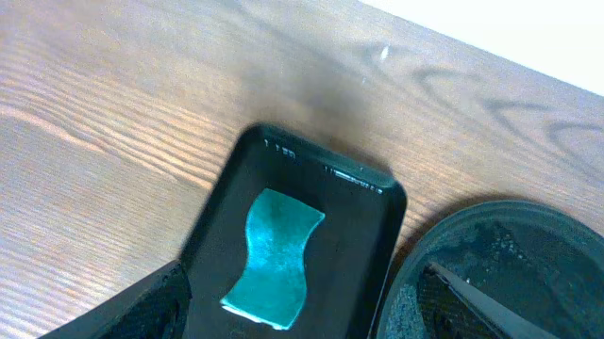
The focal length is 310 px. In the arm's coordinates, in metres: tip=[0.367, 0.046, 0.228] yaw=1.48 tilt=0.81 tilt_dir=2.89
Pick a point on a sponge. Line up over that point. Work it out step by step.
Sponge: pixel (274, 259)
Where the gripper would land: (266, 277)
Gap right in the picture ≈ 0.006 m
Gap up in the picture ≈ 0.017 m
Picture right, in the arm's axes = (cos(yaw), sin(yaw)) = (cos(1.48), sin(1.48)) = (0.091, 0.996)
Picture up, in the arm's axes = (-sin(yaw), cos(yaw)) = (-0.996, 0.091)
Move = gap right × picture right + gap up × picture up = 0.006 × (0.091, 0.996) + 0.017 × (-0.996, 0.091) = (-0.016, 0.008) m
New position = tip + move = (0.367, 0.046) + (-0.016, 0.008) = (0.351, 0.054) m
Length of the move = √((-0.016)² + 0.008²) = 0.018 m
Lined up already (within 0.02 m)? 0.018 < 0.02, so yes
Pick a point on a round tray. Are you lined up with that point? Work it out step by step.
Round tray: pixel (499, 273)
Where the gripper would land: (266, 277)
Gap right in the picture ≈ 0.266 m
Gap up in the picture ≈ 0.007 m
Picture right, in the arm's axes = (cos(yaw), sin(yaw)) = (cos(1.48), sin(1.48)) = (0.091, 0.996)
Picture up, in the arm's axes = (-sin(yaw), cos(yaw)) = (-0.996, 0.091)
Move = gap right × picture right + gap up × picture up = 0.266 × (0.091, 0.996) + 0.007 × (-0.996, 0.091) = (0.017, 0.266) m
New position = tip + move = (0.367, 0.046) + (0.017, 0.266) = (0.384, 0.312) m
Length of the move = √(0.017² + 0.266²) = 0.267 m
Lined up (within 0.02 m)? 0.267 ≥ 0.02, so no
